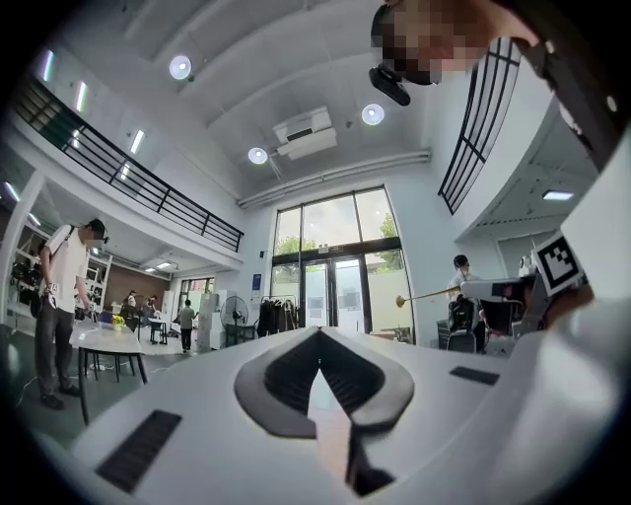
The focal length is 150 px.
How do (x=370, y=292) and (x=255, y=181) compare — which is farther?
(x=255, y=181)

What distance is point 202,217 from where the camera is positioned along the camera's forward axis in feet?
11.430

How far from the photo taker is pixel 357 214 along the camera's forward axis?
396.7cm

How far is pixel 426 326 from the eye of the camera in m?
2.411

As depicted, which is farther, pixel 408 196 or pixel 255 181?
pixel 255 181

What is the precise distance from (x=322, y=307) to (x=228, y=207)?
4.309 metres

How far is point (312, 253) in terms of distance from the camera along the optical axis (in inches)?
157.17

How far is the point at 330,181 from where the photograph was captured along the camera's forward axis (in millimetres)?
4271

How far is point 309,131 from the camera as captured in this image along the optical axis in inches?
108.38

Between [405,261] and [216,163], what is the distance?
6161 millimetres

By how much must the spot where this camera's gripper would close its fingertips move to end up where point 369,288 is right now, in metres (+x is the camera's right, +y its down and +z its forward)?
(1.235, 0.776, 3.184)

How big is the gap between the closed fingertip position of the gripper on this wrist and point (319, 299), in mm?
3672

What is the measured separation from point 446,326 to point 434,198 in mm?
3050

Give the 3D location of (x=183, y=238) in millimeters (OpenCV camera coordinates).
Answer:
(-3133, -350, 2853)

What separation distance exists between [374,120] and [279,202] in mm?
3579

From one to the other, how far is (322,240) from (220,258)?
2.969 metres

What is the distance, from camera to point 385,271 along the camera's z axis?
329.1 centimetres

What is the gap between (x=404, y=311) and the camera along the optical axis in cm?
285.6

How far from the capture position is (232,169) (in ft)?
14.687

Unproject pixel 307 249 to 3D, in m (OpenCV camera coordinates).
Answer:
(-0.240, -0.107, 4.148)

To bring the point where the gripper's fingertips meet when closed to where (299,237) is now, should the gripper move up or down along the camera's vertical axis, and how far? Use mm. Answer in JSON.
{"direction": "up", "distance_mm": 518}

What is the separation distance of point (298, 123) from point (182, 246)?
4012 millimetres

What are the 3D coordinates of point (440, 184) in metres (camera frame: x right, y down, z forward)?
(3.254, -1.780, 3.020)

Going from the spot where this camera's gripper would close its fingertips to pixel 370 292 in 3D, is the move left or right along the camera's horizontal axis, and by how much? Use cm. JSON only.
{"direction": "right", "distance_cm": 125.0}
